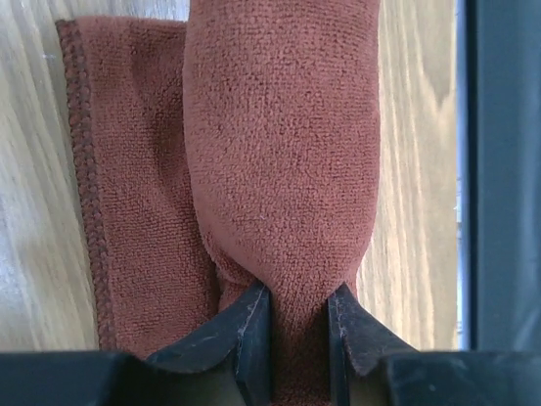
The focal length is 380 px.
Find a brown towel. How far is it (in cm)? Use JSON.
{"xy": [225, 127], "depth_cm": 11.2}
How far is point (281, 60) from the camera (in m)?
0.108
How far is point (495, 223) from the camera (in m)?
0.260
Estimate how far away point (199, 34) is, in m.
0.111
